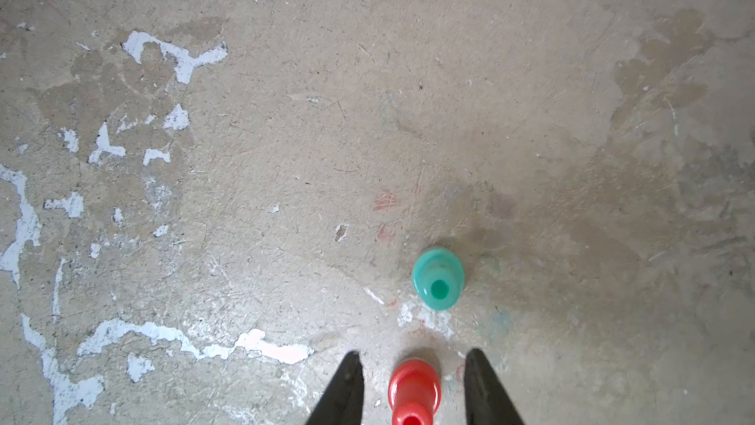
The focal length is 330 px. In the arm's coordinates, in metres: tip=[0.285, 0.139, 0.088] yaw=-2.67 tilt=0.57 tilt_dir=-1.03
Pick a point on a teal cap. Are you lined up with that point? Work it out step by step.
Teal cap: at (437, 275)
Going straight down, the gripper lands at: (419, 302)
Offset right in the image ≈ 0.008 m
Offset up in the image ≈ 0.018 m
Image right, in the arm's axes = (cos(yaw), sin(yaw)) = (cos(-2.67), sin(-2.67)) = (-0.891, -0.454)
Image up, in the arm's axes = (-sin(yaw), cos(yaw)) = (0.454, -0.891)
Move = offset right · image right + offset up · image up = 0.008 · (-0.891, -0.454) + 0.018 · (0.454, -0.891) = (0.001, -0.020) m
New position = tip + move = (0.285, 0.139) + (0.001, -0.020) = (0.286, 0.119) m
Distance to move = √(0.001² + (-0.020)²) = 0.02002 m
Lined up (within 0.02 m)? 0.02002 ≥ 0.02, so no
